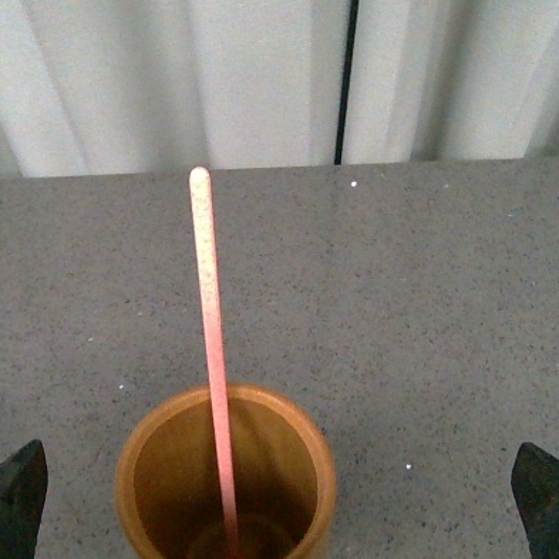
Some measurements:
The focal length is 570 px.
Q1. Tell me the sideways distance I'd have to cover to line up with the pinkish-red chopstick at pixel 201,187. A rough figure will do. Spell it out.
A1. Left by fifteen millimetres

Q2. how far do the fingers have to go forward to get to the pinkish-red chopstick at pixel 201,187
A rough figure will do. Spell it out.
A2. One hundred eight millimetres

Q3. How far is the pinkish-red chopstick at pixel 201,187 displaced vertically from the end effector's aim, in the end effector frame? A rough figure will do. Spell it out.
A3. Up by seventeen millimetres

